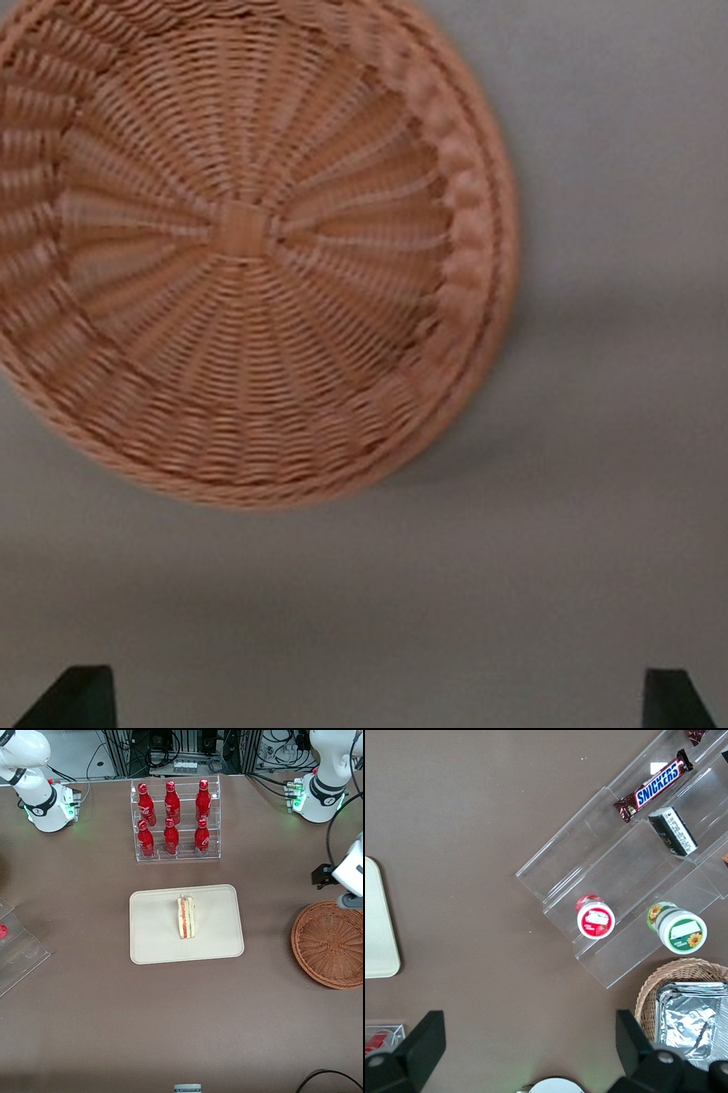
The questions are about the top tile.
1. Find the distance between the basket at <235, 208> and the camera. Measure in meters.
Estimated at 0.495 m.
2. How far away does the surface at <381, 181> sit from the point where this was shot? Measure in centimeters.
Close to 48.0 cm.
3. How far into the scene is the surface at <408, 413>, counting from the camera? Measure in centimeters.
Roughly 48.1 cm.
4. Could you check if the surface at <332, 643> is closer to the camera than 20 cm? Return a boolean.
False
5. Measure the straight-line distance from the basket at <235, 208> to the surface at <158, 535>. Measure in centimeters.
I get 21.8 cm.
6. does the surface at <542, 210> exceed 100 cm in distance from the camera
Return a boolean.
False
